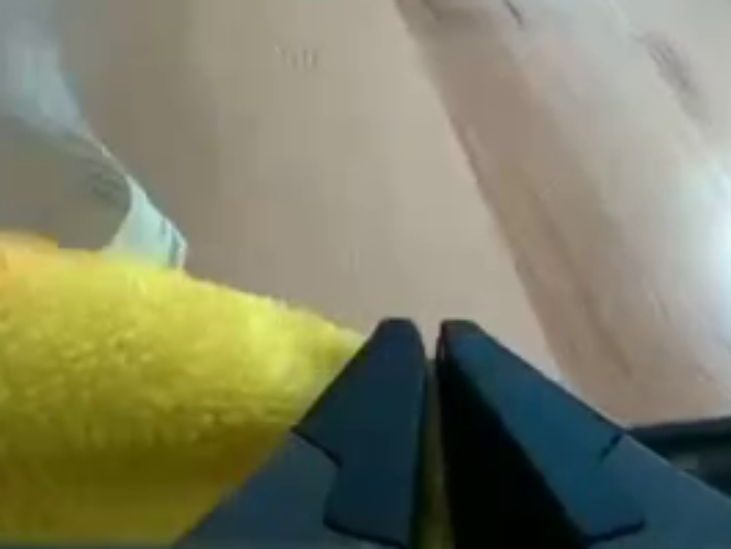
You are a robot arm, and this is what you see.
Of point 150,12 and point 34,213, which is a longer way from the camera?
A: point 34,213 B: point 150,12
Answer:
B
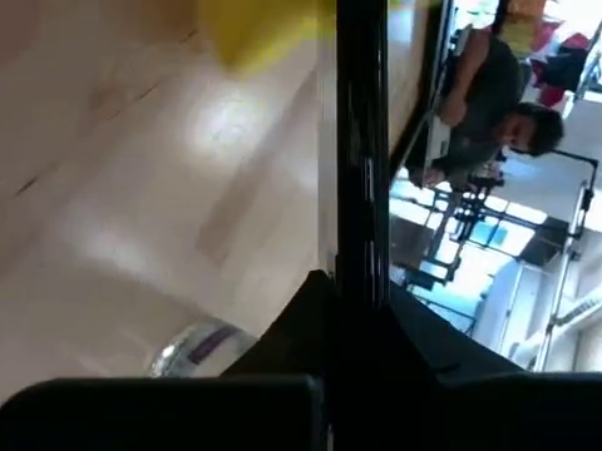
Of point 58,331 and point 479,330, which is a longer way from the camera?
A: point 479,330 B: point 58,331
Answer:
A
